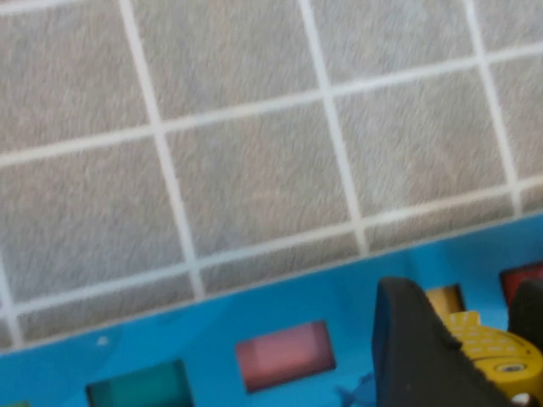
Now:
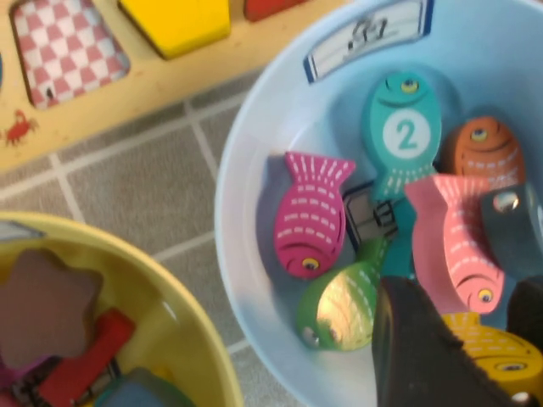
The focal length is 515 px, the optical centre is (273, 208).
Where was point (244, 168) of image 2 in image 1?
out of view
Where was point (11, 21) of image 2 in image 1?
out of view
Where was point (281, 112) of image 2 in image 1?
out of view
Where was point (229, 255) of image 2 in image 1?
out of view
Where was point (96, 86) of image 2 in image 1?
out of view
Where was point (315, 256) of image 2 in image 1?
out of view
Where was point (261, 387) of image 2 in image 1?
out of view
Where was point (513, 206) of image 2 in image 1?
out of view
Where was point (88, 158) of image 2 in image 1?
out of view
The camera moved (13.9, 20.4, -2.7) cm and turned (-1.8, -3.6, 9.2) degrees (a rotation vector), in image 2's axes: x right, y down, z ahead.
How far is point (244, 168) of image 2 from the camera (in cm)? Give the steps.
In image 1: out of view, so can't triangulate
Depth by eye ≈ 15.6 cm
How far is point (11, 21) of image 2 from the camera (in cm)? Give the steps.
In image 1: out of view, so can't triangulate
Depth by eye ≈ 18.2 cm
